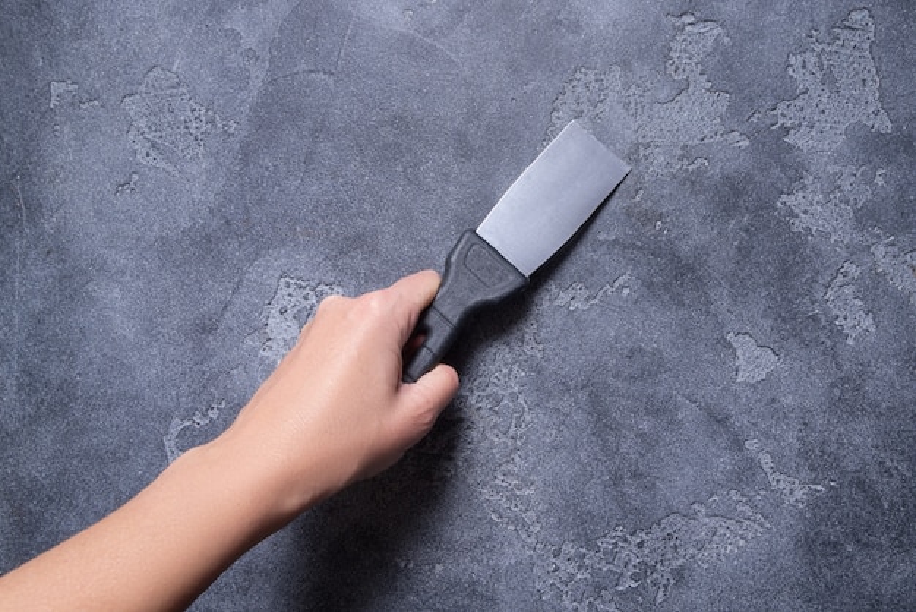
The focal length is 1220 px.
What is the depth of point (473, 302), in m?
0.673
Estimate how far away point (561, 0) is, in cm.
71.5
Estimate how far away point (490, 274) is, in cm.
68.3
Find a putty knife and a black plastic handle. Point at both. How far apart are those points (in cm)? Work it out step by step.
Putty knife: at (518, 236), depth ≈ 69.4 cm
Black plastic handle: at (461, 297), depth ≈ 67.4 cm
Offset across the image ≈ 4.8 cm
Depth offset = 69.4 - 67.4 = 2.0 cm
Distance = √(offset across the image² + depth offset²) = √(4.8² + 2.0²) = 5.2 cm
